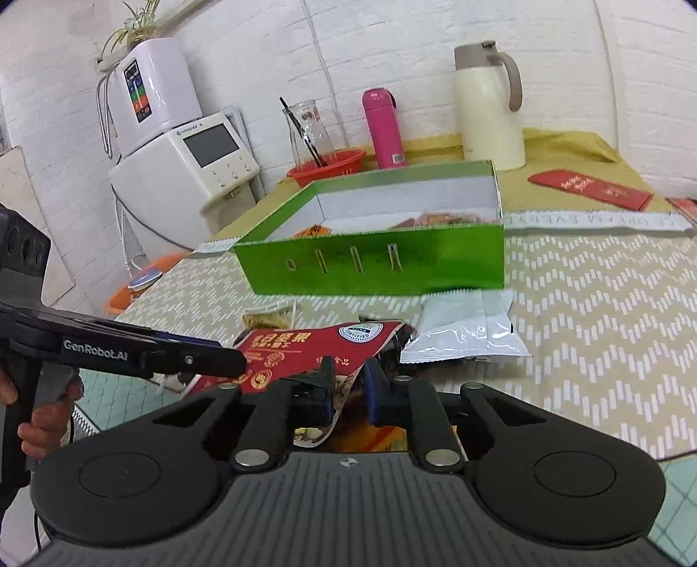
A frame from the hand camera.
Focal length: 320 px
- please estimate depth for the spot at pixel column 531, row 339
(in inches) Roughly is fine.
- It's 8 in away.
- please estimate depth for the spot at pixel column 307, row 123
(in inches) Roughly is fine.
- It's 25 in away.
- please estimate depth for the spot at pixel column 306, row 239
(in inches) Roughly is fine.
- It's 12 in away.
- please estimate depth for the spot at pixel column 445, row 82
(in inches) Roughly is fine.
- It's 24 in away.
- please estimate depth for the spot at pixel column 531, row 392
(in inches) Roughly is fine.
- It's 7 in away.
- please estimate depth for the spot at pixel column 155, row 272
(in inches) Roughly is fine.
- It's 32 in away.
